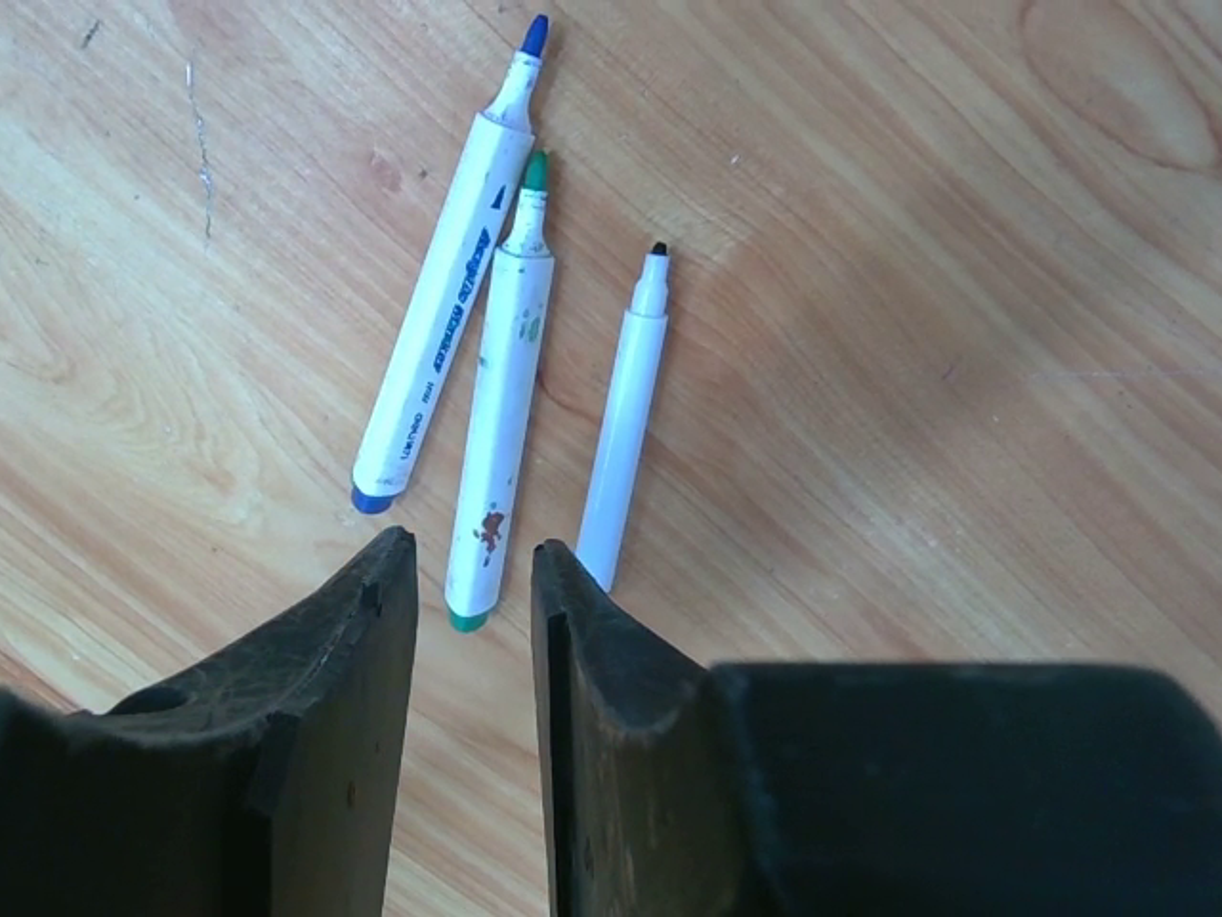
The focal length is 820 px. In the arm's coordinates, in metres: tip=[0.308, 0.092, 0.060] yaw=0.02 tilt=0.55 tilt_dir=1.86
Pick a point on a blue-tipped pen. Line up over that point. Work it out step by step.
Blue-tipped pen: pixel (531, 48)
Going straight down, the gripper lands at: (507, 475)
Error right in the picture: about 0.007 m
Error up in the picture: about 0.088 m
Picture right, in the arm's axes = (cos(yaw), sin(yaw)) = (cos(0.02), sin(0.02)) = (1.000, 0.020)
Picture up, in the arm's axes = (-sin(yaw), cos(yaw)) = (-0.020, 1.000)
Move = error right * picture right + error up * picture up = 0.007 * (1.000, 0.020) + 0.088 * (-0.020, 1.000) = (0.005, 0.088) m
Goal = tip + move = (0.308, 0.092) + (0.005, 0.088) = (0.313, 0.180) m
Distance to move = sqrt(0.005^2 + 0.088^2) = 0.088 m
Lined up to begin with (within 0.02 m)? 0.088 >= 0.02, so no
